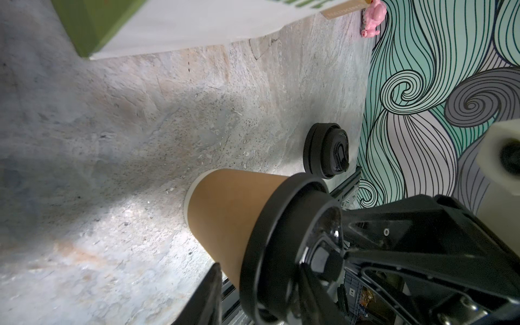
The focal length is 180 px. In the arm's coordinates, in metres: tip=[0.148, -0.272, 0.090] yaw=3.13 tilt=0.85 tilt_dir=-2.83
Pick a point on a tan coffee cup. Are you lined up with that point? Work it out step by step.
Tan coffee cup: at (228, 195)
Where the gripper would land if it went straight down: (254, 272)
Offset right in the picture ≈ 0.011 m (measured in the arm's xy plane; from this camera angle, the point appears left of the landing spot)
Offset up in the picture ≈ 0.028 m
Picture right, in the arm's axes = (cos(yaw), sin(yaw)) = (cos(3.13), sin(3.13)) = (-1.000, 0.012)
Picture up, in the arm's axes = (-sin(yaw), cos(yaw)) = (-0.012, -1.000)
Move = offset right * picture right + offset up * picture up = 0.011 * (-1.000, 0.012) + 0.028 * (-0.012, -1.000) = (-0.011, -0.028) m
Goal = tip + move = (0.148, -0.272) + (-0.011, -0.028) = (0.137, -0.300) m
Length of the move = sqrt((-0.011)^2 + (-0.028)^2) = 0.030 m
Lined up (within 0.02 m)? 0.030 >= 0.02, so no
